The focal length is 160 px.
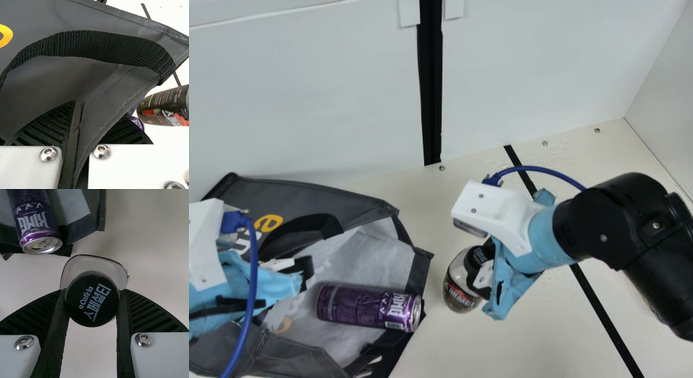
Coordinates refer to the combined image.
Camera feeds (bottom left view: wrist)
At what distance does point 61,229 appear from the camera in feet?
0.788

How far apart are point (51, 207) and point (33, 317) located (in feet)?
0.670

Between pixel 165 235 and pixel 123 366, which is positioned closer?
pixel 123 366

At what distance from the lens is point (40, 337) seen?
74 mm

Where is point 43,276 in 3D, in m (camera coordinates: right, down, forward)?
(-0.106, -0.014, 0.327)

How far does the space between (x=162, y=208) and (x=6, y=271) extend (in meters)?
0.358

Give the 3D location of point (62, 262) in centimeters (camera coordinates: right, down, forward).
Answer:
(-6.7, -4.5, 32.7)

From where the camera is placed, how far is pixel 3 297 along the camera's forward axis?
32.8 cm

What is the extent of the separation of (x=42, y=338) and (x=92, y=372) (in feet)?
0.995

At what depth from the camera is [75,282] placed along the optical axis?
105 mm

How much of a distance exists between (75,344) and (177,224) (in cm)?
33.9

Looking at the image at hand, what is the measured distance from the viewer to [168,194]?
32.5 cm

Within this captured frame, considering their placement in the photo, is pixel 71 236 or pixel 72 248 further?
pixel 72 248

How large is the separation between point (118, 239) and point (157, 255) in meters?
0.090

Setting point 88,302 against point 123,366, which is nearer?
point 123,366

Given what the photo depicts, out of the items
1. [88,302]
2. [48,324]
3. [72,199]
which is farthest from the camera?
[72,199]

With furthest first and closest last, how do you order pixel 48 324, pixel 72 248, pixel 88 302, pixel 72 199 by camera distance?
pixel 72 248 > pixel 72 199 > pixel 88 302 > pixel 48 324

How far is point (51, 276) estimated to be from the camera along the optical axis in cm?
32.7

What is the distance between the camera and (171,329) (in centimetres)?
7.5

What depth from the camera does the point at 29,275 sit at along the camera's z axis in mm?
327

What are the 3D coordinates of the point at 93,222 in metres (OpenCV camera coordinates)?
(-0.002, -0.083, 0.209)

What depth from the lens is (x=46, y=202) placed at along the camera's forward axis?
8.31 inches
